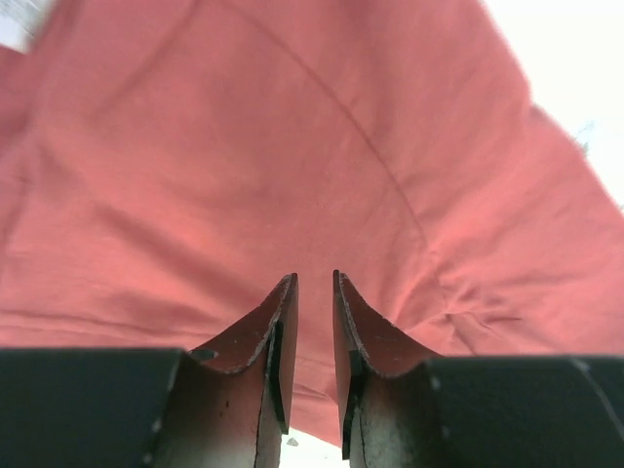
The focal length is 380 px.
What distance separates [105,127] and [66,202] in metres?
0.036

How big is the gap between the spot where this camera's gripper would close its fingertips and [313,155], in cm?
6.4

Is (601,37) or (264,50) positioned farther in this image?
(601,37)

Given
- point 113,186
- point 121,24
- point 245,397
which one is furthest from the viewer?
point 113,186

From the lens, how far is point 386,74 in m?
0.175

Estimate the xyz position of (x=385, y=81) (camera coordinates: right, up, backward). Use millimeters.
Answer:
(32, 71, -176)

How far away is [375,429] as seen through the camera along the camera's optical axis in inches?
2.43

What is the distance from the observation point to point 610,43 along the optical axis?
0.660ft

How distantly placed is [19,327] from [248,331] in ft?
0.485

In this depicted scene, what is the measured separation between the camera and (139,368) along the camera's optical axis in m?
0.035

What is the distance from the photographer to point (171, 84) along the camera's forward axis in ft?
0.501

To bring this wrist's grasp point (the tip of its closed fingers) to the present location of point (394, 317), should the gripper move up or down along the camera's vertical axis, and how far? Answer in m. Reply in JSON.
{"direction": "down", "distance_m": 0.030}

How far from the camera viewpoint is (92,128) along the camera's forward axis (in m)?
0.151

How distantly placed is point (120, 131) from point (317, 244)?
10.3 centimetres

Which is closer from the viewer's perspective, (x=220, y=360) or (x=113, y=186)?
(x=220, y=360)

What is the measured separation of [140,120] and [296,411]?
192mm

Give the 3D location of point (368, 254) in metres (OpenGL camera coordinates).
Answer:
(0.028, -0.011, -0.211)

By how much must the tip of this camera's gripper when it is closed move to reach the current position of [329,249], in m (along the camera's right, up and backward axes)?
(0.008, 0.011, -0.053)

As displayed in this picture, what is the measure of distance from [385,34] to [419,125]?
0.149 feet

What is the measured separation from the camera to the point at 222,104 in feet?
0.528

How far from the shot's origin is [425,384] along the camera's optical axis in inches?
1.61

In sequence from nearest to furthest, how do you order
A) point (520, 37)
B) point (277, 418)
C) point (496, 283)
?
point (277, 418) → point (520, 37) → point (496, 283)

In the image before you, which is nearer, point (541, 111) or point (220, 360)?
point (220, 360)

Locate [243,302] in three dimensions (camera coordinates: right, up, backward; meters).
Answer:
(-0.039, -0.035, -0.201)

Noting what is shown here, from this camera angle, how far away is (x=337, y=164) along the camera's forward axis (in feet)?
0.608

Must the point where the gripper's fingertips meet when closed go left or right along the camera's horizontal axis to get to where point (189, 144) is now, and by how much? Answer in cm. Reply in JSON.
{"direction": "left", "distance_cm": 5.3}
